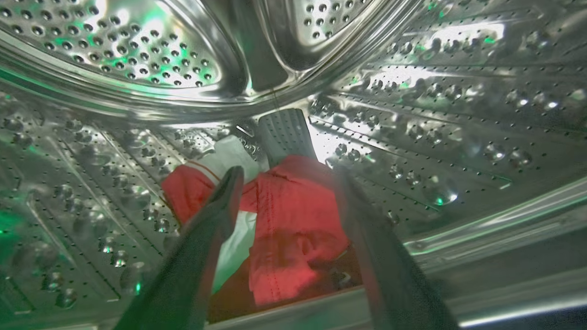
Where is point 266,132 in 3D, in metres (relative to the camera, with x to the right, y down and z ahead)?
(-0.037, -0.044, 0.310)

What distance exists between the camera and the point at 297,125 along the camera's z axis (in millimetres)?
300

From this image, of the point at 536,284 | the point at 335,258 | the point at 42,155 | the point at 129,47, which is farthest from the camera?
the point at 129,47

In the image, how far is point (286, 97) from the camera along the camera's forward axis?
33.1cm

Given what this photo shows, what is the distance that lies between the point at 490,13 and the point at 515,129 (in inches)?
4.66

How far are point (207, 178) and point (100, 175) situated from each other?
105 mm

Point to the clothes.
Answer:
(293, 225)

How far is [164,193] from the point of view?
0.246 m

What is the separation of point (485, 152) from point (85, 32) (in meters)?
0.399

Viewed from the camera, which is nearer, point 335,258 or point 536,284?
point 536,284

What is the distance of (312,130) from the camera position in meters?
0.312

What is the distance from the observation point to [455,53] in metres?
0.223

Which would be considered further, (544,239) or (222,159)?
(222,159)

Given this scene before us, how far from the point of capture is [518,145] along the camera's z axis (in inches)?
6.74

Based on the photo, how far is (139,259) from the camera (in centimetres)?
20.7

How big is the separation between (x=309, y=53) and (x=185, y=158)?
21.4 cm

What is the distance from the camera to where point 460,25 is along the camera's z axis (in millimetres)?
221

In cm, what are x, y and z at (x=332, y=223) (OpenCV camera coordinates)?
(3.0, 4.6, 18.0)
